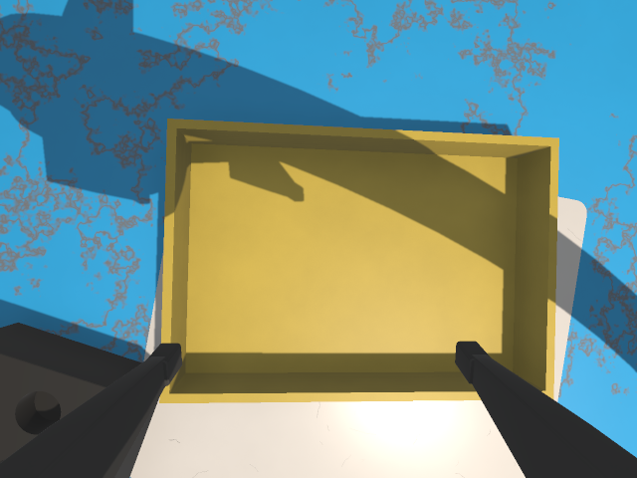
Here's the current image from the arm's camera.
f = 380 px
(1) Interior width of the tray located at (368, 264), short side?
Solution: 19.1 cm
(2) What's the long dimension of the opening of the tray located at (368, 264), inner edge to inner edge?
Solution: 28.5 cm
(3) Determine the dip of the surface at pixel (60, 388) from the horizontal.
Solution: 0°
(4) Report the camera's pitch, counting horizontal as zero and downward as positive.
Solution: 85°
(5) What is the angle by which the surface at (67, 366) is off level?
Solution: 90°
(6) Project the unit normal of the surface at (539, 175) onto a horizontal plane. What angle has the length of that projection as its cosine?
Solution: 0°
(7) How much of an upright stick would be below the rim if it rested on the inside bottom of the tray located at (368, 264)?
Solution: 4.4 cm
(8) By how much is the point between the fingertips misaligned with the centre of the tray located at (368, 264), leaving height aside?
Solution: 5.6 cm
